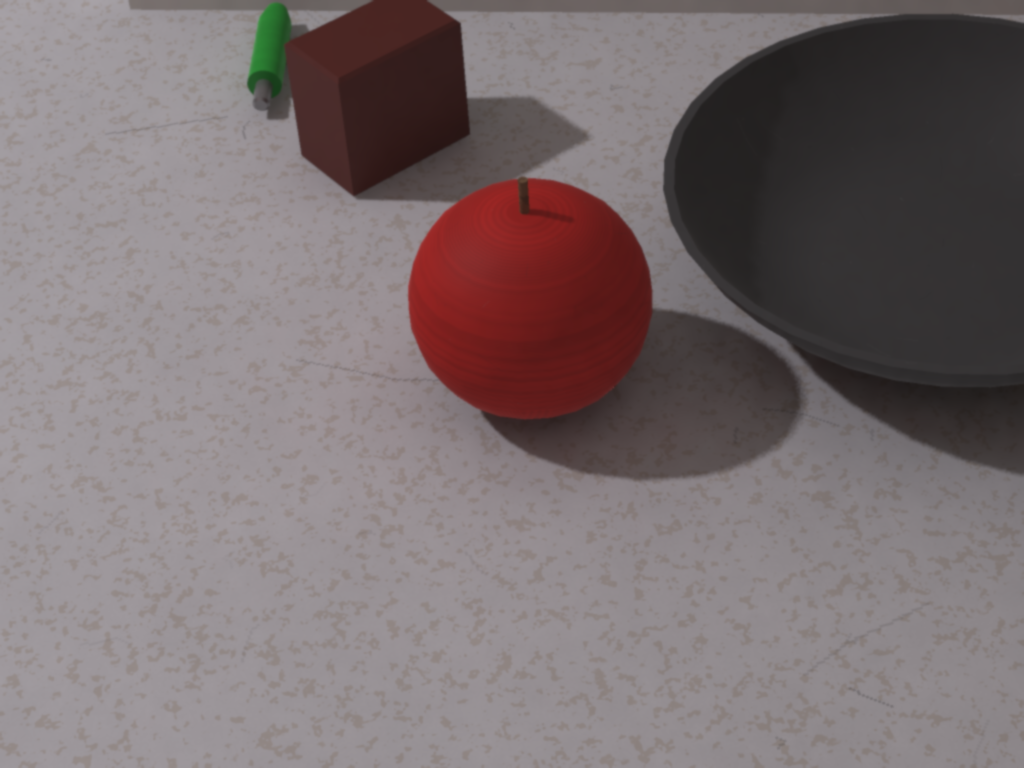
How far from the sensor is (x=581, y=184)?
0.61m

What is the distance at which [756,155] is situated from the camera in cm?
59.3

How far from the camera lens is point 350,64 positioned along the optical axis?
23.13 inches

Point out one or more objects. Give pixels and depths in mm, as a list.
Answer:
- plug (269, 55): 649 mm

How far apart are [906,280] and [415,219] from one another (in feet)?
0.47

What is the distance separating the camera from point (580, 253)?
1.657ft

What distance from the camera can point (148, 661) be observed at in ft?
1.60

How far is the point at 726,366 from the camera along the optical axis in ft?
1.81

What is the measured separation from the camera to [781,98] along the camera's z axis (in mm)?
601

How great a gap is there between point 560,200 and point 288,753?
0.15 m

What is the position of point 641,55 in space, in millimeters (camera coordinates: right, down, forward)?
(42, -106, 657)

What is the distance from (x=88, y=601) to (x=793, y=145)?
24.4cm

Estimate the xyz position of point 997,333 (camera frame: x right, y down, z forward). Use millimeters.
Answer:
(131, -14, 549)

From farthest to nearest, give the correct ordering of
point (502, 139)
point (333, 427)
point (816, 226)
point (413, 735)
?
1. point (502, 139)
2. point (816, 226)
3. point (333, 427)
4. point (413, 735)

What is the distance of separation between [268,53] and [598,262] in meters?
0.19

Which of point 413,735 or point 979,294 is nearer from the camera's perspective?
point 413,735

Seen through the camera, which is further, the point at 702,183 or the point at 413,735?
the point at 702,183

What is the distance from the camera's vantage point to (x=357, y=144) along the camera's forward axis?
1.970ft
